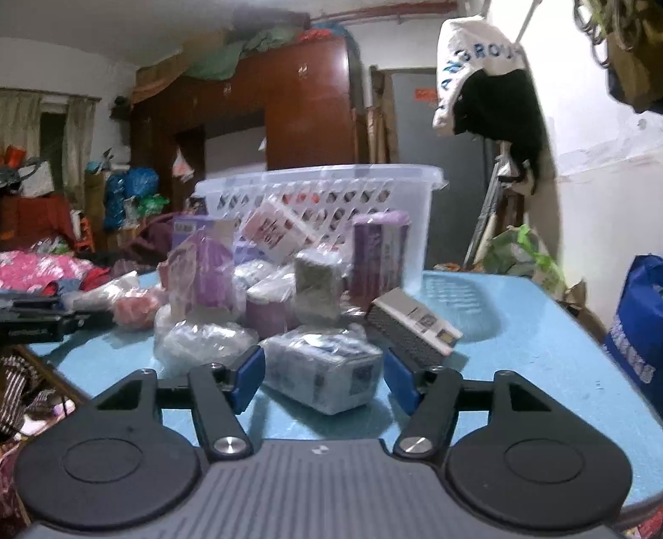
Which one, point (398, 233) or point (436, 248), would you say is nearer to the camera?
point (398, 233)

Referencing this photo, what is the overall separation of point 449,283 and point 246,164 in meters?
3.235

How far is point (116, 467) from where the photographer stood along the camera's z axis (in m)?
0.039

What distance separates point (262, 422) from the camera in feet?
0.451

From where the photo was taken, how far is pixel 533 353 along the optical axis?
0.183 m

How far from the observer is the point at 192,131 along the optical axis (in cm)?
296.0

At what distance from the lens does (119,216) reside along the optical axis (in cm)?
278.6

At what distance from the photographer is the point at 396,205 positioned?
29.0 cm

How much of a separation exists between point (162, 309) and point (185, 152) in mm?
3524

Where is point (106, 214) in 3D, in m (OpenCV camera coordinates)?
(-2.520, -0.634, 2.863)

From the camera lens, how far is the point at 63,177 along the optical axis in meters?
2.563

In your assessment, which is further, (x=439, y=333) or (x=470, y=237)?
(x=470, y=237)

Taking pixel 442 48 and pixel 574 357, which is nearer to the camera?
pixel 574 357

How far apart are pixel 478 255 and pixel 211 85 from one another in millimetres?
2863

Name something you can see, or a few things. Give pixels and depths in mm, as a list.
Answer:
- wrapped grey box [324,371]: 131 mm

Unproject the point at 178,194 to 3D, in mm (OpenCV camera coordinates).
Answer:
(-1650, -817, 3073)

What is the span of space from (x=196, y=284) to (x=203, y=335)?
0.041 m

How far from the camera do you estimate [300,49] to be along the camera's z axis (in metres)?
2.302
